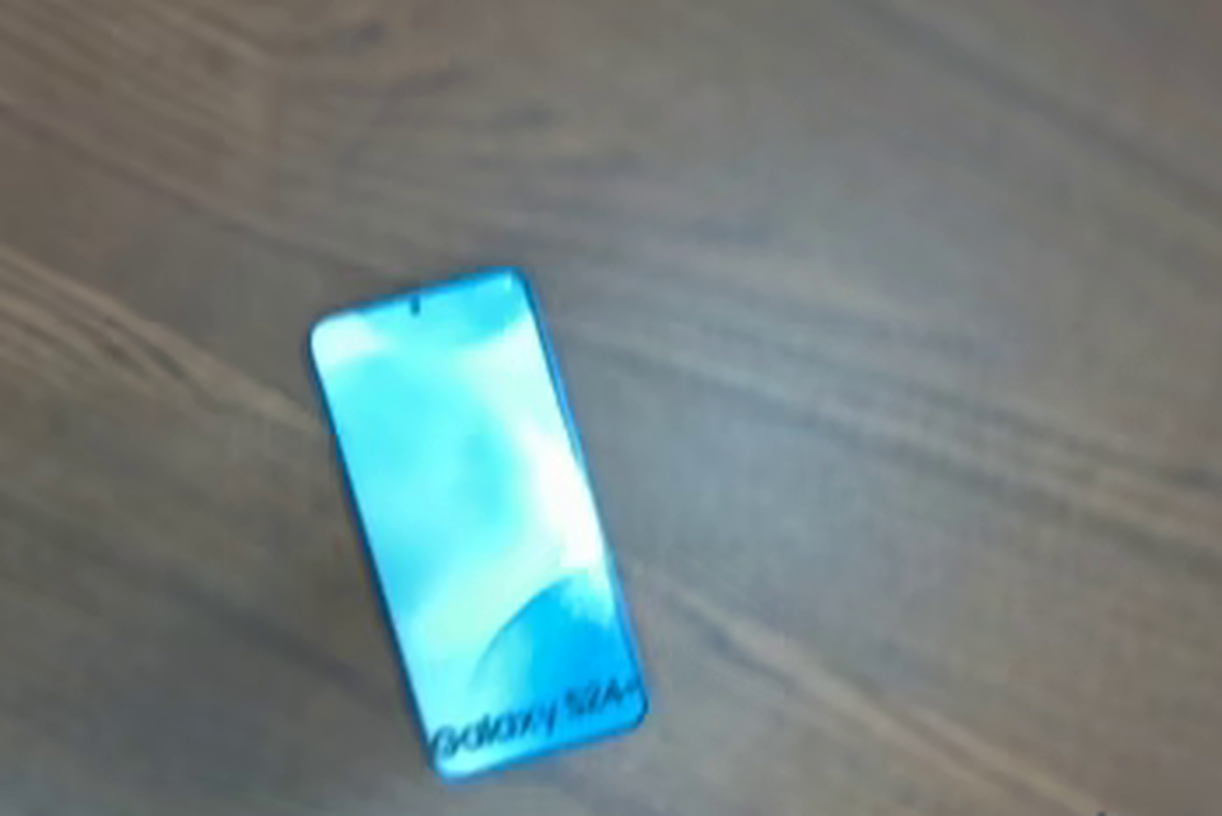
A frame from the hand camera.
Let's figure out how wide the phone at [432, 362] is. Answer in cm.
8 cm.

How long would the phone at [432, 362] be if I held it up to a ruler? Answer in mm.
157 mm.

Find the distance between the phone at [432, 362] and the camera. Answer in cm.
37 cm.

